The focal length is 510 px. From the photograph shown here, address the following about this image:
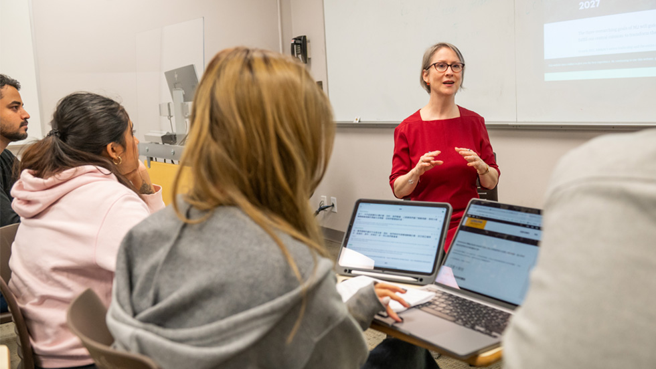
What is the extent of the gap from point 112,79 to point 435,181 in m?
2.85

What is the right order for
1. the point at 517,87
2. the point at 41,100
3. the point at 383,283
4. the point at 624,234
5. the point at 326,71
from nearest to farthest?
1. the point at 624,234
2. the point at 383,283
3. the point at 517,87
4. the point at 41,100
5. the point at 326,71

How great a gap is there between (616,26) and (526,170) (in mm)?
863

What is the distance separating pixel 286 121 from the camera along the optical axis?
901 mm

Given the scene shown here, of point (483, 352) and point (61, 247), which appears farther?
point (61, 247)

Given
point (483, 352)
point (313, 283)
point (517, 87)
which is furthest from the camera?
point (517, 87)

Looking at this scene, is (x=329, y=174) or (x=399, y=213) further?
(x=329, y=174)

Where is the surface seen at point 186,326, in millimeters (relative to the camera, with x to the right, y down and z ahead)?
(-234, 235, 846)

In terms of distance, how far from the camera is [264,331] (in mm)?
806

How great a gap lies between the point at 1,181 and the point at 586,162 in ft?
9.15

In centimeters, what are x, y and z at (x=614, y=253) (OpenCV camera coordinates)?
(26, 6, 47)

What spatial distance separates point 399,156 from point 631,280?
1.86 m

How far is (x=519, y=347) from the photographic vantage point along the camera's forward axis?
0.52m

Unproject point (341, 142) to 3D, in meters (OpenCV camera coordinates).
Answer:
(0.11, -0.35, 4.29)

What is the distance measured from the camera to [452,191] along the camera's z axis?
2.17m

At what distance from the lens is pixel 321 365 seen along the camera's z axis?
2.93 feet

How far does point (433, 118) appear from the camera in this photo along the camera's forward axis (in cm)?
230

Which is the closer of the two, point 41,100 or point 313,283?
point 313,283

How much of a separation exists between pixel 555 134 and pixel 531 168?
240 mm

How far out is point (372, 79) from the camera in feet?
12.6

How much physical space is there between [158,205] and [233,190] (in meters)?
1.34

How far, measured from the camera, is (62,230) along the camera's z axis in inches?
56.1

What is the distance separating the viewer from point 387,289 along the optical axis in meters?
1.23
